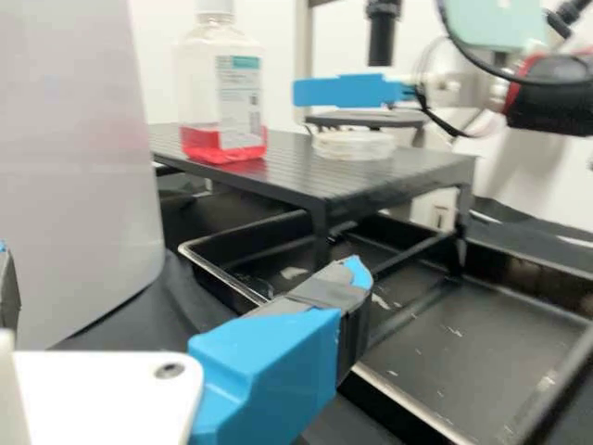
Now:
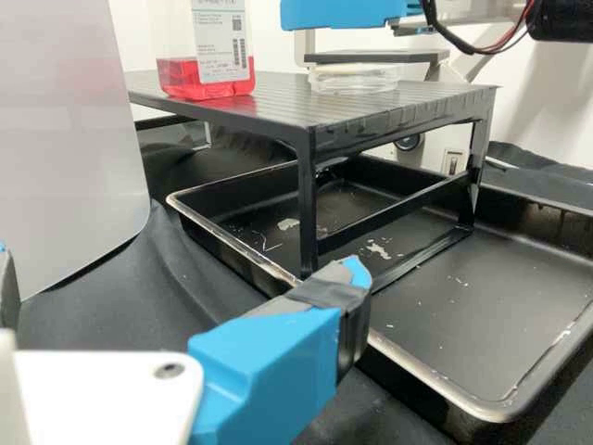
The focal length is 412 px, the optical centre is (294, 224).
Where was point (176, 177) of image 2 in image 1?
[182, 225]
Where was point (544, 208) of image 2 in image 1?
[524, 263]
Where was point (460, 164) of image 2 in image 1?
[447, 218]
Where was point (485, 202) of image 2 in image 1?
[471, 256]
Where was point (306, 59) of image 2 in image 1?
[306, 120]
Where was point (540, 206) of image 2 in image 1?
[520, 261]
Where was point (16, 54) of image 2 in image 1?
[62, 125]
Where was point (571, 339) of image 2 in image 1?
[554, 386]
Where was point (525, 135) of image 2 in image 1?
[504, 191]
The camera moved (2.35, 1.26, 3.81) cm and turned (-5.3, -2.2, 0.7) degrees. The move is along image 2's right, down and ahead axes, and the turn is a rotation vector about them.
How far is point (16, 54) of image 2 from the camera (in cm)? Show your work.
Match in image 1: (62, 125)
Lens distortion: small
Without the rotation = (62, 125) rotated by (5.3, 2.2, -0.7) degrees = (75, 89)
Disparity in x = 75 − 16 = 59 px
Pixels from centre = 75 − 294 = -219 px
Depth = (focal length × move right − pixels from centre × move ahead) / disparity = (412 × 2.35 − (-219) × 3.81) / 59 = (968.2 − (-834.39)) / 59 = 1802.59 / 59 = 30.6 cm
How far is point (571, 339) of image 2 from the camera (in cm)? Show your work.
Match in image 1: (554, 386)
Lens distortion: too large to triangulate
Depth by eye ≈ 23.1 cm
